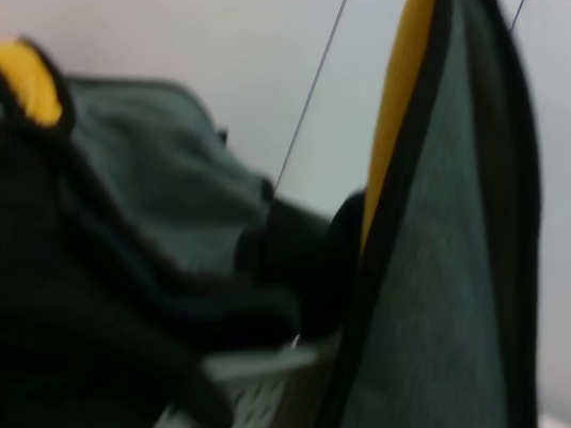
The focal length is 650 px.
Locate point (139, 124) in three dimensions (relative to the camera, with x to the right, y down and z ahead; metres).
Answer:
(-0.074, -0.046, 0.334)

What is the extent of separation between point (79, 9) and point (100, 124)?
5.02 inches

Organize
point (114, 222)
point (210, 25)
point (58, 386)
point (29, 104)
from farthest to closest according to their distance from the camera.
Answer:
1. point (210, 25)
2. point (29, 104)
3. point (114, 222)
4. point (58, 386)

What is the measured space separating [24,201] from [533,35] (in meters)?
0.847

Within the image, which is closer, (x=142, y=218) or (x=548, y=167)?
(x=142, y=218)

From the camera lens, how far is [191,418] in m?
0.136

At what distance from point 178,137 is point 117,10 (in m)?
0.151

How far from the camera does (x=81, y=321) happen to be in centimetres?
11.9

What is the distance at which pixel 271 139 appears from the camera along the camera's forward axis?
0.588m

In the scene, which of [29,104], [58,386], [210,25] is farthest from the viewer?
[210,25]

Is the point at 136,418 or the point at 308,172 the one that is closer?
the point at 136,418

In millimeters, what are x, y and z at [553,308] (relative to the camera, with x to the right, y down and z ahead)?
(346, 123, 837)

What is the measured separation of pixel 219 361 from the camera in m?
0.189

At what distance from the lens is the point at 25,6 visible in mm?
395

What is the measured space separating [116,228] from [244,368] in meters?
0.060

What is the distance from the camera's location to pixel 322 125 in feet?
2.086

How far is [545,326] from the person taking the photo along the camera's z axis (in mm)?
839

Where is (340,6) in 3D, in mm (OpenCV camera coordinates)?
(51, -190, 598)

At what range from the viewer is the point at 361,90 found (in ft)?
2.172

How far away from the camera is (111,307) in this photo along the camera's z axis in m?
0.129

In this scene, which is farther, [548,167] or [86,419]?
[548,167]

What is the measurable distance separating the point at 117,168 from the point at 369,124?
415 mm

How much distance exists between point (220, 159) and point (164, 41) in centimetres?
16.1
